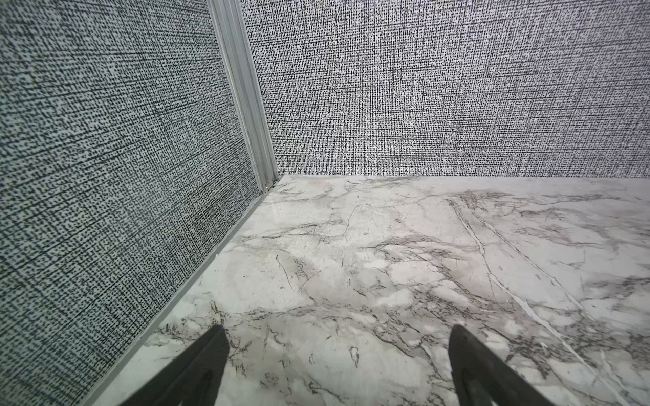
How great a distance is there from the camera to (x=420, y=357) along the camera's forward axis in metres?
0.19

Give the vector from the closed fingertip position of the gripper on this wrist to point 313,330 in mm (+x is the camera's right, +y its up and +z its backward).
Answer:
(-19, -60, -127)

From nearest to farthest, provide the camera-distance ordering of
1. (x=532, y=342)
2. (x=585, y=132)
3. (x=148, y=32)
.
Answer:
(x=532, y=342) < (x=148, y=32) < (x=585, y=132)

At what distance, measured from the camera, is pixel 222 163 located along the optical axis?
0.43 metres

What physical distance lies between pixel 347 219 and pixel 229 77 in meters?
0.35

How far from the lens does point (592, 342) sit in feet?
0.63

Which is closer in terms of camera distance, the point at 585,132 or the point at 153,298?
the point at 153,298

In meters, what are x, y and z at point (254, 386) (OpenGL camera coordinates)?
(-0.066, -0.138, -0.188)

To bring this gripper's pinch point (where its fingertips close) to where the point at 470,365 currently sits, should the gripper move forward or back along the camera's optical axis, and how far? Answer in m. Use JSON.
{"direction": "back", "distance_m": 0.017}

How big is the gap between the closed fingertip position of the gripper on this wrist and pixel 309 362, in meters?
0.13

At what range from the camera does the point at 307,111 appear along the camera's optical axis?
48.2 cm

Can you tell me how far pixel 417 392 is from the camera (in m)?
0.17

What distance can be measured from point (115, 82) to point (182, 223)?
7.16 inches

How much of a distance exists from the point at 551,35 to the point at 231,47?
535 millimetres

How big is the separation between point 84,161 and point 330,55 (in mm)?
383

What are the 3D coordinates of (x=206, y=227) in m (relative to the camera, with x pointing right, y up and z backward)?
(-0.222, -0.031, -0.395)

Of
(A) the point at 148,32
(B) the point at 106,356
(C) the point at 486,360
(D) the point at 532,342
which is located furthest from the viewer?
(A) the point at 148,32

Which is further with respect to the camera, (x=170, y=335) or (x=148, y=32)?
(x=148, y=32)

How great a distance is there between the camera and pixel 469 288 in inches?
9.56

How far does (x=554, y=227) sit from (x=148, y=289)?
54.8 centimetres

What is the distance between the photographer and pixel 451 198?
15.02 inches

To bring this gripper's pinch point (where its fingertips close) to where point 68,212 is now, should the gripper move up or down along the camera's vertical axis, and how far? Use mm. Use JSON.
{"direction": "up", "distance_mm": 47}

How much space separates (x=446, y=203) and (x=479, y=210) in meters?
0.05

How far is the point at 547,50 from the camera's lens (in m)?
0.36

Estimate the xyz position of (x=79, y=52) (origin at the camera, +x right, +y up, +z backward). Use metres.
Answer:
(-0.254, 0.145, -0.226)

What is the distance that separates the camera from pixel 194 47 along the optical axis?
36.1cm

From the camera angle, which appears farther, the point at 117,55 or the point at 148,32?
the point at 148,32
